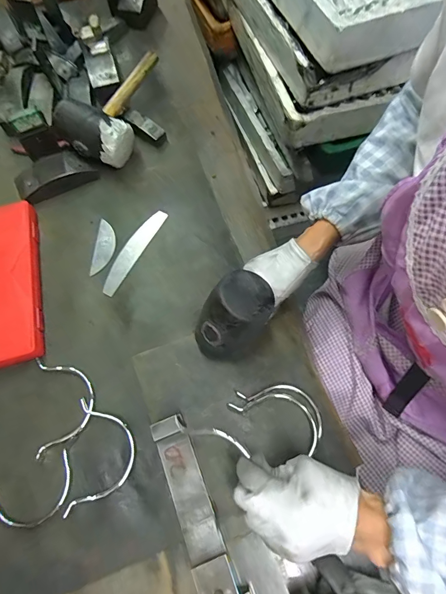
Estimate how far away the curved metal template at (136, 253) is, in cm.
55.1
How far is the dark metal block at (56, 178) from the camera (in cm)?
60.6
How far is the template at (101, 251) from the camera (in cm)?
55.6
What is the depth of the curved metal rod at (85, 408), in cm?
45.7
